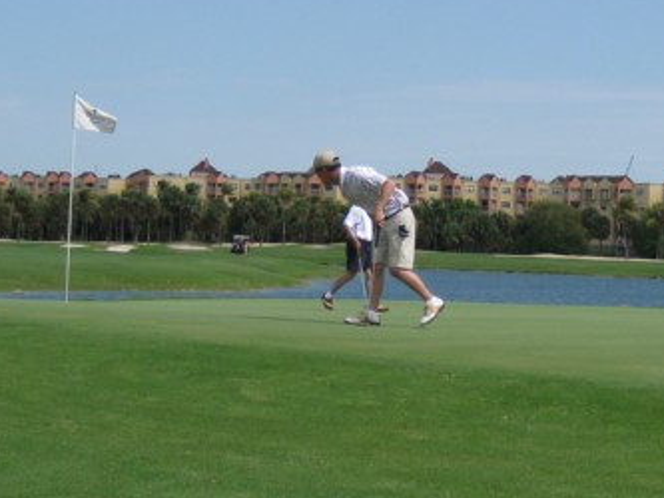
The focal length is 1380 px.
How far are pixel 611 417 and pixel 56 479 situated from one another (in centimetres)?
461

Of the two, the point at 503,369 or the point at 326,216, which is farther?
the point at 326,216

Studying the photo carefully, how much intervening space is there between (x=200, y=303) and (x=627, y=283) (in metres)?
51.4

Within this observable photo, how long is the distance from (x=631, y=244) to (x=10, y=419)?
4019 cm

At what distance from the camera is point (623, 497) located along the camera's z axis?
9396mm

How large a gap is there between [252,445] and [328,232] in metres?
24.4

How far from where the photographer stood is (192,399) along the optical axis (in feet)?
37.8

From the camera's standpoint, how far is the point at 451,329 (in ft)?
51.2

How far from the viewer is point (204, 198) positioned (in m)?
40.7

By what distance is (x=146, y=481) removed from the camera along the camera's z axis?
9.19 metres

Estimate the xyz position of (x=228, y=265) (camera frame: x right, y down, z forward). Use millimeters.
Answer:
(-4737, 756, 64389)

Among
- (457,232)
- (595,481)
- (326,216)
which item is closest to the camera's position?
(595,481)

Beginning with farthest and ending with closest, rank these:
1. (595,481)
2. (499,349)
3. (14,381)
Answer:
1. (499,349)
2. (14,381)
3. (595,481)

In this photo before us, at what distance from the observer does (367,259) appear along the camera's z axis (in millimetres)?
18570

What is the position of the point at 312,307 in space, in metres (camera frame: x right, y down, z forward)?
(-0.27, 0.83, 19.71)

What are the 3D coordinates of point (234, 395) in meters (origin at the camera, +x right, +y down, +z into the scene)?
(-0.80, 1.21, 11.69)

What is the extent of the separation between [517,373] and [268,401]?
7.63ft

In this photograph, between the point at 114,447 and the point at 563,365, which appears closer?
the point at 114,447

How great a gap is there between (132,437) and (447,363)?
340cm

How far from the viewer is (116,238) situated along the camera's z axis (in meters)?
79.3

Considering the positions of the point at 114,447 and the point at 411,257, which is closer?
the point at 114,447

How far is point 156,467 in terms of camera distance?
956 centimetres

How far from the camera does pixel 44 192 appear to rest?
2645 inches
